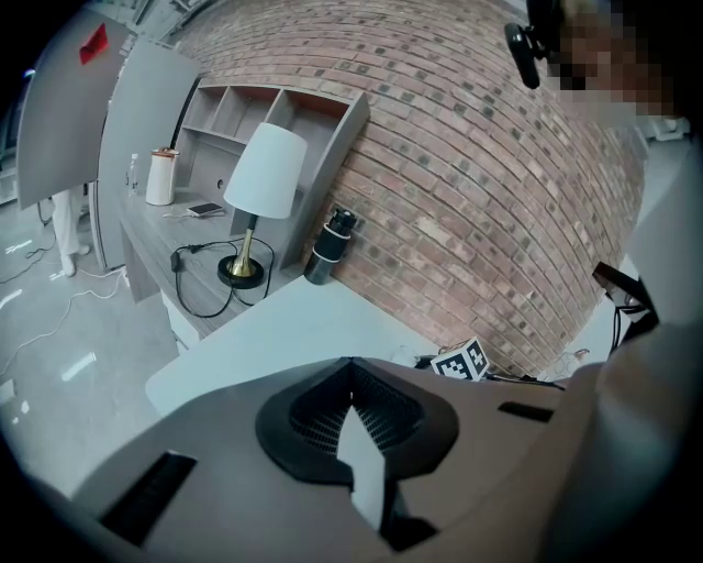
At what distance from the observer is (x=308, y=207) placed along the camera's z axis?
1.564 feet

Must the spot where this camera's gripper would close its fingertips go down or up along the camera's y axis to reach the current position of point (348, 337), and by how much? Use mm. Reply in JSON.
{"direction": "down", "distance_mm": 106}

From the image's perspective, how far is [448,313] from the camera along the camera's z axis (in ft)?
1.873

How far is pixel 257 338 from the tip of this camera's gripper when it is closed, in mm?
279

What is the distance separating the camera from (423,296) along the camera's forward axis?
577 millimetres

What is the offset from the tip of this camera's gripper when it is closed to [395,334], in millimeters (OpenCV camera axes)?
(154, 143, 439)

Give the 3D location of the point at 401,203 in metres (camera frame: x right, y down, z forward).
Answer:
(0.168, -0.240, 0.496)

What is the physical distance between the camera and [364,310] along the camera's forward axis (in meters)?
0.575

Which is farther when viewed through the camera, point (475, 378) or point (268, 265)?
point (268, 265)

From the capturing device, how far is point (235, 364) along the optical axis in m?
0.236

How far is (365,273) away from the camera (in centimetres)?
60.8

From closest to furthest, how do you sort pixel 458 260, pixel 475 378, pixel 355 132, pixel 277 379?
pixel 277 379
pixel 475 378
pixel 355 132
pixel 458 260

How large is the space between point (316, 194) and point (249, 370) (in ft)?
1.585

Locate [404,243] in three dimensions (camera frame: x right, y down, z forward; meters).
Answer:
(0.186, -0.117, 0.535)

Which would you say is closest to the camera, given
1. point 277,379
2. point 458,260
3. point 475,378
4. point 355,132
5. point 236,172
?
point 277,379

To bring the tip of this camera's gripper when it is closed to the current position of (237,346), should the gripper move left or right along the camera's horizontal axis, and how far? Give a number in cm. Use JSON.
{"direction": "left", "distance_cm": 21.4}

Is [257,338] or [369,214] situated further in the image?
[369,214]

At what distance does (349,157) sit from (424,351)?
0.727m

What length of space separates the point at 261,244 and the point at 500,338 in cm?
105.9

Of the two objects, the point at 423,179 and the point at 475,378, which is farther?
the point at 423,179

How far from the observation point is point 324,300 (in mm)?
509

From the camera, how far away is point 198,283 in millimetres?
326

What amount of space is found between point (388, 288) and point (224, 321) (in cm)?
51.2

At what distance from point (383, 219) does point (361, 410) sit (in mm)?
529

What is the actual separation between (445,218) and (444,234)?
0.175ft

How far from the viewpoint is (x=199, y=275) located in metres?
0.342

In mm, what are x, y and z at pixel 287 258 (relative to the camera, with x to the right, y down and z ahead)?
(-212, -66, 548)
